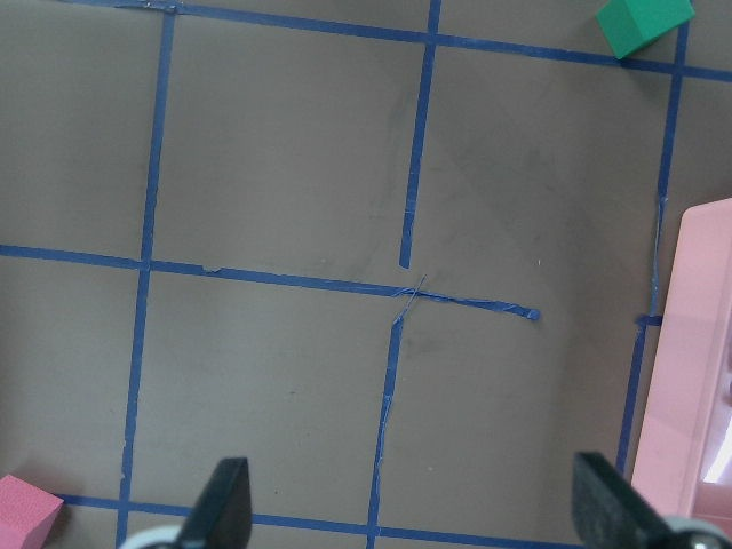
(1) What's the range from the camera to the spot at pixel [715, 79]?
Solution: 0.494 meters.
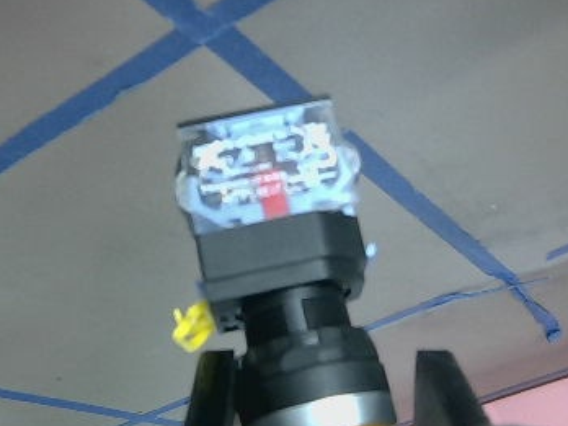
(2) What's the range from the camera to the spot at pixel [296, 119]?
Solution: 0.158 meters.
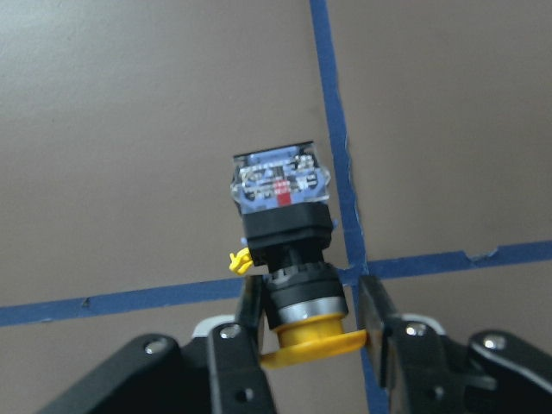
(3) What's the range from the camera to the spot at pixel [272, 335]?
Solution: 0.158 meters.
